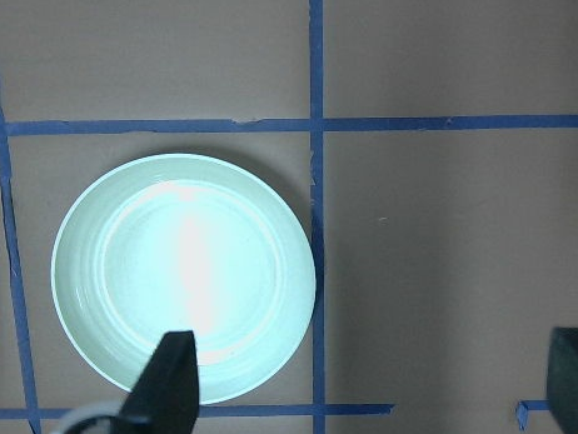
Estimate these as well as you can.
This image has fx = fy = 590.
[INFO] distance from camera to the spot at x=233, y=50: 17.0 inches.
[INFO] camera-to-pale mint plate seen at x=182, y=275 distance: 18.3 inches.
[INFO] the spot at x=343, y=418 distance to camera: 19.3 inches.
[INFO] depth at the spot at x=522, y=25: 16.4 inches.
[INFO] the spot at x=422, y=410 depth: 19.1 inches.
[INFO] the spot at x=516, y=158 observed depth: 17.2 inches.
